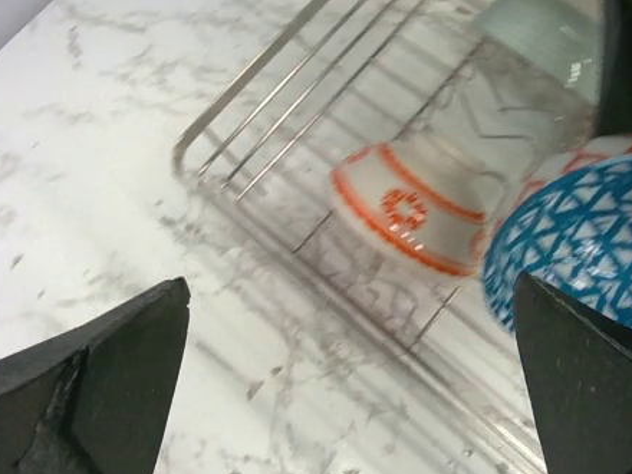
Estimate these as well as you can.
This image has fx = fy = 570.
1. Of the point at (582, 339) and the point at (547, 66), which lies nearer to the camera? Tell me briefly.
It's the point at (582, 339).
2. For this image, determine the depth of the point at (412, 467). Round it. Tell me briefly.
The point at (412, 467) sits about 39 centimetres away.
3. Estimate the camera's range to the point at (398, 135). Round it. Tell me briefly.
46 centimetres.
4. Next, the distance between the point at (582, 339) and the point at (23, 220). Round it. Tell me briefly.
Roughly 49 centimetres.
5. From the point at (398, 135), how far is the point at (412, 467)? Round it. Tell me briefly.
Approximately 25 centimetres.
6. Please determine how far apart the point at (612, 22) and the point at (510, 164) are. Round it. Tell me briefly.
About 21 centimetres apart.
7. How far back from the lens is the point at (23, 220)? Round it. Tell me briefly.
I'd say 49 centimetres.
